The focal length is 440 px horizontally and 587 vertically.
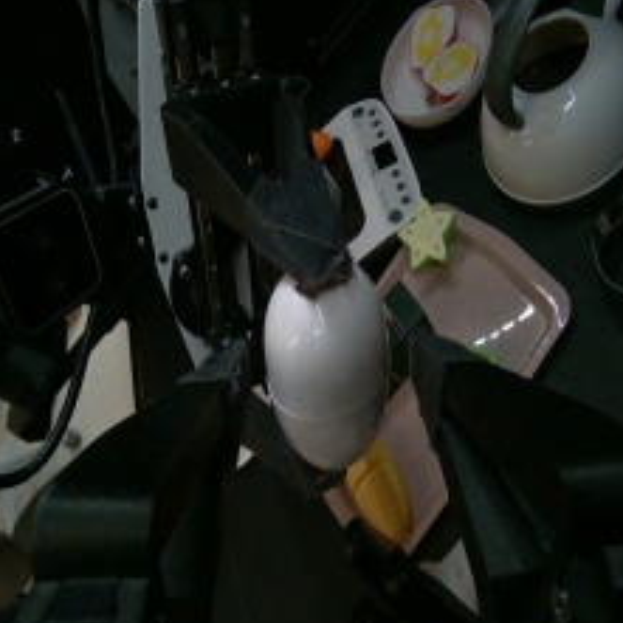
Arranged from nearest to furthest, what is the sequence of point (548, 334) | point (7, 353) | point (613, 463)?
point (613, 463) → point (548, 334) → point (7, 353)

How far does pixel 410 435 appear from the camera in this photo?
0.357 meters

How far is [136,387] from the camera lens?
1.988 ft

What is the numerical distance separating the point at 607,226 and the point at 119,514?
29.8 centimetres

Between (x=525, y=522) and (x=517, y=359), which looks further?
(x=517, y=359)

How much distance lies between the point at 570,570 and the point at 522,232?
32.7 centimetres

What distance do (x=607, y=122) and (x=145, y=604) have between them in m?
0.358

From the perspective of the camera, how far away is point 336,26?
0.581 m

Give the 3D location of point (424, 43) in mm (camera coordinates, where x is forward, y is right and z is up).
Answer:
(452, 117, 208)

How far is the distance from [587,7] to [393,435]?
0.933 feet

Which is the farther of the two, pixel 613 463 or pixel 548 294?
pixel 548 294

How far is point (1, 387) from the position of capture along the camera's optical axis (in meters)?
0.677

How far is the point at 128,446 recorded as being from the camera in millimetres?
86

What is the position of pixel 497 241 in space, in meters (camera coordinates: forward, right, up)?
(0.359, 0.151, 0.043)

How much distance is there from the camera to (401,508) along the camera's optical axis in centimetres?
32.8

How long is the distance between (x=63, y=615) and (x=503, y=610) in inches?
3.52

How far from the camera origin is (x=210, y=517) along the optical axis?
0.111 m

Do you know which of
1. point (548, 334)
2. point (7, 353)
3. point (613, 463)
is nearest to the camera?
point (613, 463)

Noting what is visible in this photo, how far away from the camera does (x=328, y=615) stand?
349mm

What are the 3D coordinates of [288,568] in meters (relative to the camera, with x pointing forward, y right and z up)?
(0.382, -0.019, -0.166)

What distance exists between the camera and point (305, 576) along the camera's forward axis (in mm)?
371

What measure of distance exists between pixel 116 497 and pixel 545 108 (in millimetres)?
340

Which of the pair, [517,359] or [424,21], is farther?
[424,21]
